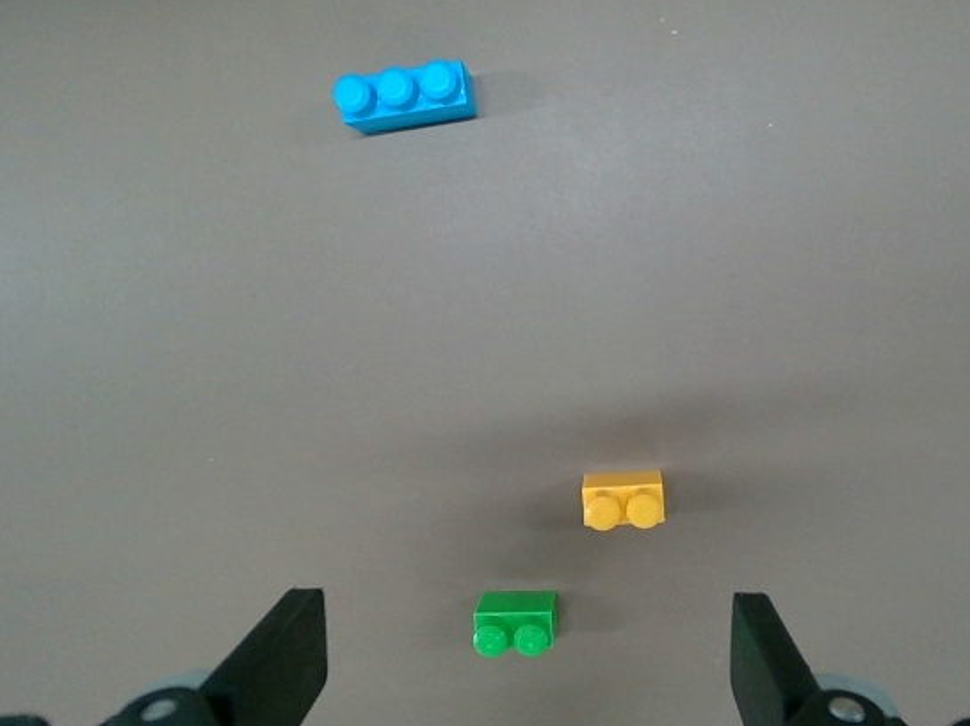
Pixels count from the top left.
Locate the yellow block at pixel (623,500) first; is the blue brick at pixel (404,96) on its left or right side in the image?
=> left
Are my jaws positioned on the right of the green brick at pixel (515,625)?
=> Yes.
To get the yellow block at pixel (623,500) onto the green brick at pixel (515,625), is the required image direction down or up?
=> down
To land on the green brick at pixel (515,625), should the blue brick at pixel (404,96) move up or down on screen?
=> down
